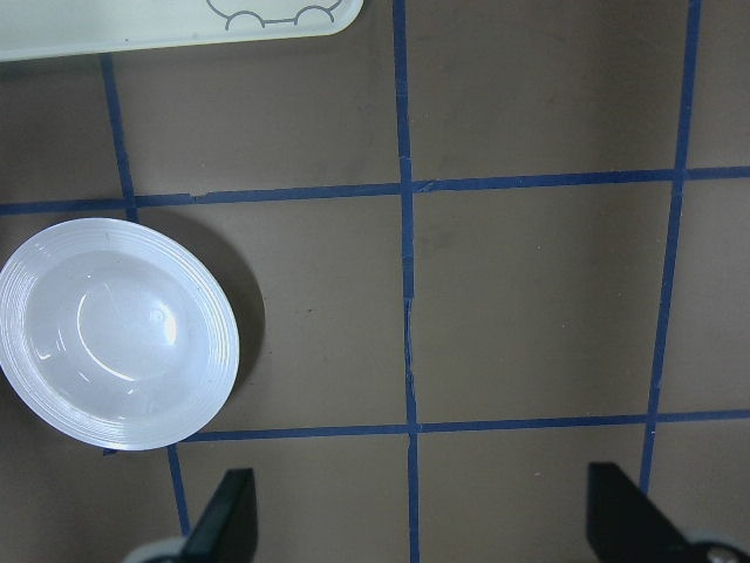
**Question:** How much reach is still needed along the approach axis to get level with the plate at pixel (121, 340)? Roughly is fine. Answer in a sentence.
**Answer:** The plate at pixel (121, 340) is 35 centimetres ahead.

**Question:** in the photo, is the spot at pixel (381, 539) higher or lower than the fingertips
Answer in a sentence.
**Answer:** In the photo, the spot at pixel (381, 539) appears lower than the fingertips.

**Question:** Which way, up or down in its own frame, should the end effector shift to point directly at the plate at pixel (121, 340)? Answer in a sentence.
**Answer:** The gripper should go down.

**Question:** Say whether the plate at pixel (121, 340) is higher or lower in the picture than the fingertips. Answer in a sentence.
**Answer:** In the picture, the plate at pixel (121, 340) appears higher than the fingertips.

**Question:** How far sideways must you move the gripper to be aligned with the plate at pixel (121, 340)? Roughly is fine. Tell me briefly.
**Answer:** About 25 centimetres left, I think.

